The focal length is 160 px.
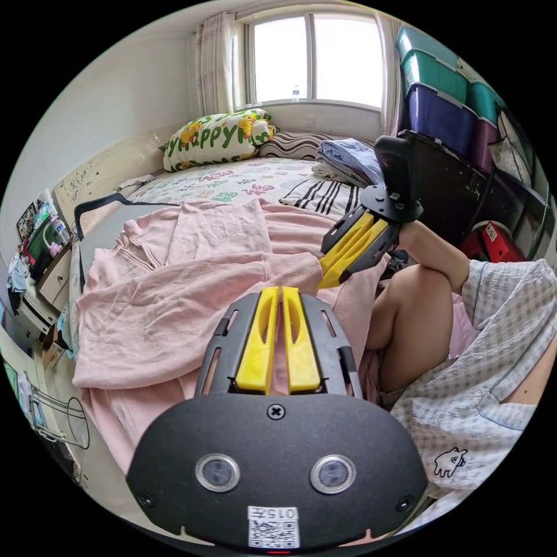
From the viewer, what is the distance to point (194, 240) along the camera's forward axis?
1.291ft

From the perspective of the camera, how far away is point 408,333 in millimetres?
319

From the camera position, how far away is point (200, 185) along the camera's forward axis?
78.4 centimetres

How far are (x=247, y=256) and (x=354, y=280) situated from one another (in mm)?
220

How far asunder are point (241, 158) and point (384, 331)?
1691 millimetres

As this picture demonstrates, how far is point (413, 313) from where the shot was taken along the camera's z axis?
301 millimetres

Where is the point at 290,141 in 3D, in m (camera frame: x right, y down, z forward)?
(0.083, -1.292, 1.153)

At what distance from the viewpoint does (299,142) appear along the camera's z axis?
1.13 m

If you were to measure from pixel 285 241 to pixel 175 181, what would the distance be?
1.29 metres

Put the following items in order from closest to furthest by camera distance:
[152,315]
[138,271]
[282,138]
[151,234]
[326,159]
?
[152,315]
[138,271]
[151,234]
[326,159]
[282,138]

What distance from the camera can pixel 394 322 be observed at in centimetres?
36.3

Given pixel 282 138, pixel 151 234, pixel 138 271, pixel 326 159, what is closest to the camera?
pixel 138 271

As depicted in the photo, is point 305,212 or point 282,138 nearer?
point 305,212

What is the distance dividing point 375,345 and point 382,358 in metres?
0.06

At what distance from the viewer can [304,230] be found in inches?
15.25

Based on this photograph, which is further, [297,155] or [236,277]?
[297,155]

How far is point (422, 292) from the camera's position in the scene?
0.921 ft

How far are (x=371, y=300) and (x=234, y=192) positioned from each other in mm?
679

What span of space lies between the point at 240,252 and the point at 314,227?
0.693 feet

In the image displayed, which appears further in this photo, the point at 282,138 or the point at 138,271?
the point at 282,138

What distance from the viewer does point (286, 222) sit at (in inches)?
17.06

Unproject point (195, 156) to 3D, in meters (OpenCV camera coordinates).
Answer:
(-0.866, -1.270, 1.202)

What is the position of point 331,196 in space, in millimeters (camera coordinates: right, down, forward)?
(188, -329, 558)
